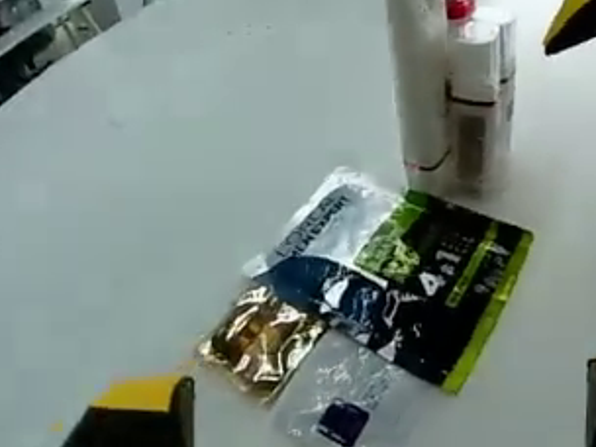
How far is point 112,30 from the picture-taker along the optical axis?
914 millimetres

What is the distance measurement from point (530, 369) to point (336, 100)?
0.308 m

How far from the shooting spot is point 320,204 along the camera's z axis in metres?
0.307

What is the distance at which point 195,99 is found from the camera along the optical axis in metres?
0.486

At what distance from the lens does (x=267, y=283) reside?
273 millimetres

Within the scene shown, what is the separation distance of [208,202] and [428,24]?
0.227 m

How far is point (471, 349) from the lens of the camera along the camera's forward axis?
204mm

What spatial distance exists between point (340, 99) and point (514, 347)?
293 millimetres

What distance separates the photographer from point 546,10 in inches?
17.93

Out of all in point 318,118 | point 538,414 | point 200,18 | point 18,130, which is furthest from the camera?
point 200,18

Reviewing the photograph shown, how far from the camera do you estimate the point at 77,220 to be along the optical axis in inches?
15.05

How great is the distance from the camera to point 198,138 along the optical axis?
1.370 ft

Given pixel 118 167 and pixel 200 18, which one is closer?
pixel 118 167

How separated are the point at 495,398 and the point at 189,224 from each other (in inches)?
10.11

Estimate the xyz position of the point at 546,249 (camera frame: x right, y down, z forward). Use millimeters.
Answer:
(155, 20, 229)

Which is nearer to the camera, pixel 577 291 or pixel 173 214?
pixel 577 291

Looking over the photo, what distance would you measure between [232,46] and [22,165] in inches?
14.66

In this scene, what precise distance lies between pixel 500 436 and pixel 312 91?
0.368 m

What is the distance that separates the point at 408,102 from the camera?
226 mm

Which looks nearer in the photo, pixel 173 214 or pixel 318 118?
pixel 173 214

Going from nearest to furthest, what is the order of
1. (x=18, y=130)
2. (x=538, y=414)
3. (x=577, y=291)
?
(x=538, y=414), (x=577, y=291), (x=18, y=130)

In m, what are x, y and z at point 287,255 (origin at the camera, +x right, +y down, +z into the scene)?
(-0.008, 0.022, 0.283)

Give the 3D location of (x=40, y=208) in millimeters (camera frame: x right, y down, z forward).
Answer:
(-307, -8, 421)
